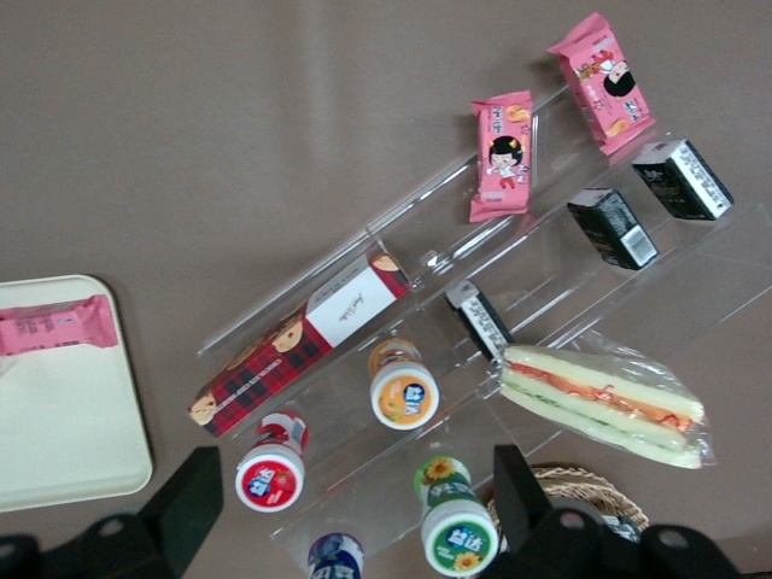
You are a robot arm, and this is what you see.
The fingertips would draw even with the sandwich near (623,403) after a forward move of 0.175 m.
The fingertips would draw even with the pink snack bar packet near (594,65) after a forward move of 0.313 m.
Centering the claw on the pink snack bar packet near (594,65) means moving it 0.199 m to the right and 0.228 m up.
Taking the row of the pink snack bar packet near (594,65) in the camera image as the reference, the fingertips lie below it.
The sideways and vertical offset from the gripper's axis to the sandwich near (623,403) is 0.176 m to the right and 0.051 m down.
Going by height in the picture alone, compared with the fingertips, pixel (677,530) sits lower.
